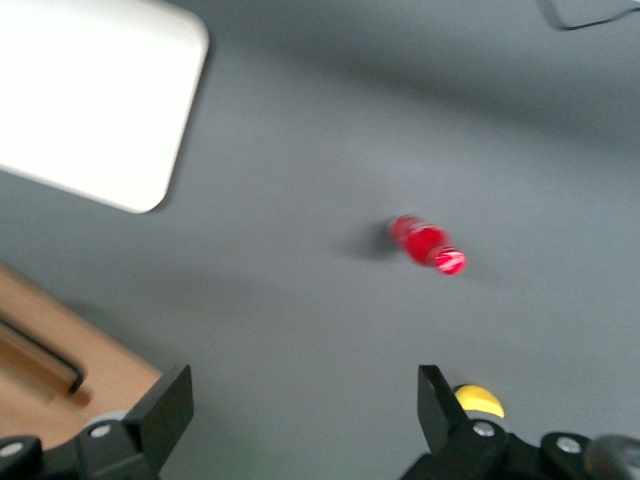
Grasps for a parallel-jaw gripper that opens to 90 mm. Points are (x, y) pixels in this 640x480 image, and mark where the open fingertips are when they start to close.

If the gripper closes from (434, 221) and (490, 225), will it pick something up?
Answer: No

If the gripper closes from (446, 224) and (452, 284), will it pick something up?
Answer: Yes

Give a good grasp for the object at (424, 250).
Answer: [[423, 272], [451, 235]]

